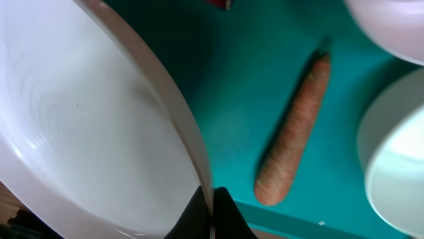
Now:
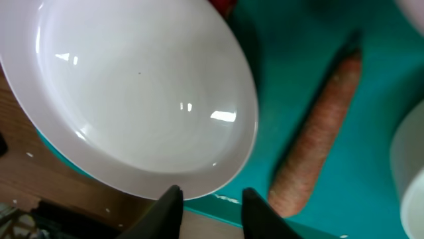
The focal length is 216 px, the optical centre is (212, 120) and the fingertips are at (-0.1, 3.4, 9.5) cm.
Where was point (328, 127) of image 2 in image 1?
[306, 119]
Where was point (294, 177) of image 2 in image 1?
[278, 166]
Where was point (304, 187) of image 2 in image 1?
[287, 175]
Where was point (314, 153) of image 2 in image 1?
[294, 143]
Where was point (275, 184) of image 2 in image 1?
[261, 174]
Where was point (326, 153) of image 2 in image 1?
[304, 143]
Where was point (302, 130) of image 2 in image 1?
[284, 123]
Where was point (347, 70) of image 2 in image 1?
[319, 70]
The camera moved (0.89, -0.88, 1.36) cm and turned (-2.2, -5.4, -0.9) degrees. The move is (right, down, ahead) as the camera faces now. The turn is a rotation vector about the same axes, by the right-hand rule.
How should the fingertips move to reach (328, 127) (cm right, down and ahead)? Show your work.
Same point in image 1: (306, 119)
Lens distortion: small
Without the rotation = (306, 119) rotated by (2.2, 5.4, 0.9) degrees = (331, 112)
Shift in y = 112 − 127 = -15 px
Pixels from centre = 112 − 120 = -8 px
Depth = (focal length × move down − pixels from centre × move ahead) ÷ shift = (216 × (-0.88) − (-8) × 1.36) ÷ (-15) = (-190.08 − (-10.88)) ÷ (-15) = -179.2 ÷ (-15) = 11.9 cm
Right of the camera = (x − centre x) × depth ÷ focal length = (328 − 212) × 11.9 ÷ 216 = 6.4 cm
Down from the camera = (y − centre y) × depth ÷ focal length = (127 − 120) × 11.9 ÷ 216 = 0.4 cm
Offset = (right, down, depth) − fingertips = (6.4, 0.4, 11.9) − (-0.1, 3.4, 9.5) = (6.5, -3.0, 2.4) cm
Between the fingers? no
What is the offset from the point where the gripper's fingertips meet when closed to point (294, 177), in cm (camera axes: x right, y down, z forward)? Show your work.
Same point in image 1: (278, 166)
Lens distortion: small
Without the rotation = (278, 166) rotated by (2.2, 5.4, 0.9) degrees = (300, 160)
Shift in y = 160 − 177 = -17 px
Pixels from centre = 160 − 120 = 40 px
Depth = (focal length × move down − pixels from centre × move ahead) ÷ shift = (216 × (-0.88) − 40 × 1.36) ÷ (-17) = (-190.08 − 54.4) ÷ (-17) = -244.48 ÷ (-17) = 14.4 cm
Right of the camera = (x − centre x) × depth ÷ focal length = (294 − 212) × 14.4 ÷ 216 = 5.5 cm
Down from the camera = (y − centre y) × depth ÷ focal length = (177 − 120) × 14.4 ÷ 216 = 3.8 cm
Offset = (right, down, depth) − fingertips = (5.5, 3.8, 14.4) − (-0.1, 3.4, 9.5) = (5.6, 0.4, 4.9) cm
Between the fingers? no
